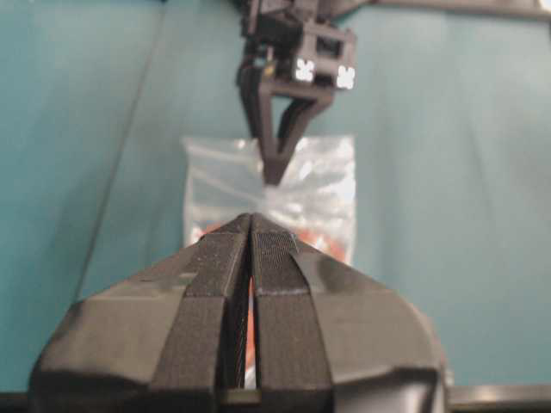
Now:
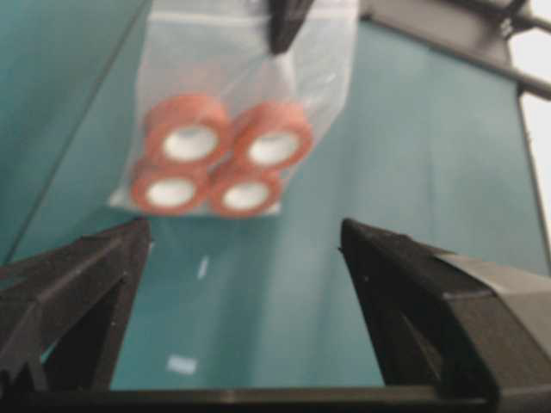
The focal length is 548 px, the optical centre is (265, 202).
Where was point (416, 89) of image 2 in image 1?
[440, 58]
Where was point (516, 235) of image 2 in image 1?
out of view
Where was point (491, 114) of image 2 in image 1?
[527, 63]
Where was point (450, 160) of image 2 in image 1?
[492, 122]
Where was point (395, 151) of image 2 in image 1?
[430, 126]
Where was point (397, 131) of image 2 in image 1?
[428, 105]
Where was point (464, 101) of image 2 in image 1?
[495, 58]
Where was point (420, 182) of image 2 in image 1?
[464, 153]
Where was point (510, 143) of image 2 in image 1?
out of view
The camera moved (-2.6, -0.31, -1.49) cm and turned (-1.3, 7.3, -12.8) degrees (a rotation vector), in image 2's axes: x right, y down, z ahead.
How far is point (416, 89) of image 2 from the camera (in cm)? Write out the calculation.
Same point in image 1: (440, 58)
Lens distortion: small
Corrected for the turn = (440, 58) rotated by (1.3, -7.3, 12.8) degrees = (395, 84)
Disparity in x = 395 − 416 = -21 px
Pixels from centre = 395 − 265 = 130 px
Depth = (focal length × move right − pixels from centre × move ahead) ÷ disparity = (548 × (-2.6) − 130 × (-1.49)) ÷ (-21) = (-1424.8 − (-193.7)) ÷ (-21) = -1231.1 ÷ (-21) = 58.6 cm
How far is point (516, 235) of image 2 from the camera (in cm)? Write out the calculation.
Same point in image 1: out of view, so can't triangulate
Depth ≈ 51.3 cm
